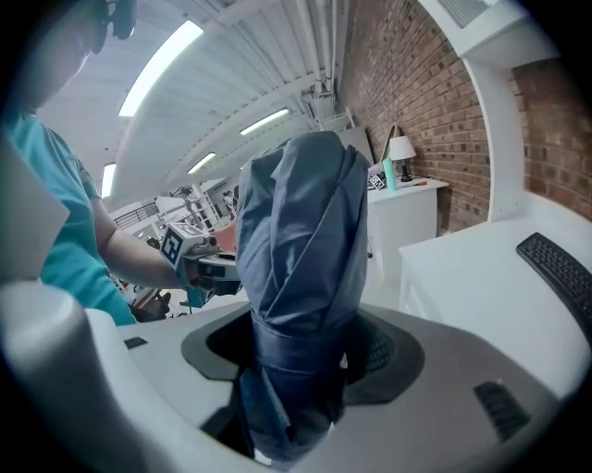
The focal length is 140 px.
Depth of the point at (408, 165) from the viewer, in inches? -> Roughly 42.1 in.
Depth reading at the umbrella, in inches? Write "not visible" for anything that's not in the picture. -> Roughly 2.8 in.
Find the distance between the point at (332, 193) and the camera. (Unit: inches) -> Roughly 2.8 in.
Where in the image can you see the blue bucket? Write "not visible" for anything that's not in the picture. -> not visible
